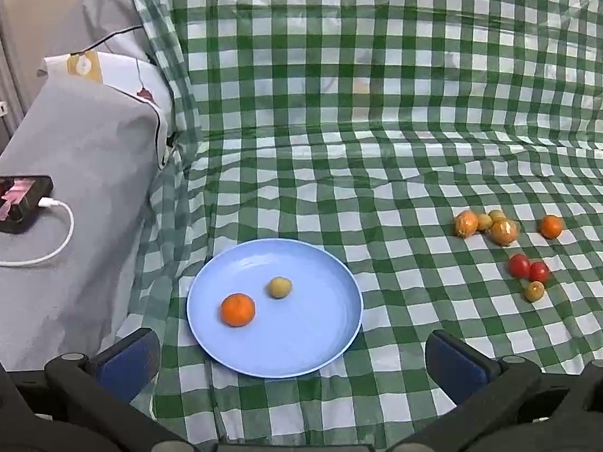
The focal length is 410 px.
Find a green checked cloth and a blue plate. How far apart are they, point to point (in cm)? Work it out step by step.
Green checked cloth: at (368, 76), depth ~ 70.4 cm
Blue plate: at (295, 334), depth ~ 43.6 cm
Offset across the image ~ 41.9 cm
Depth offset = 70.4 - 43.6 = 26.8 cm
Total distance = sqrt(offset across the image**2 + depth offset**2) = sqrt(41.9**2 + 26.8**2) = 49.7 cm
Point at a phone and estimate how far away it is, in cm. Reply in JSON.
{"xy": [2, 203], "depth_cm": 33.2}
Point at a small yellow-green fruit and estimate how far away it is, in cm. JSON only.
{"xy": [280, 287], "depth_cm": 46.6}
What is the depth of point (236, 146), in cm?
70.9
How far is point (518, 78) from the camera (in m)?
0.70
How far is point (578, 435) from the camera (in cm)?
5.3
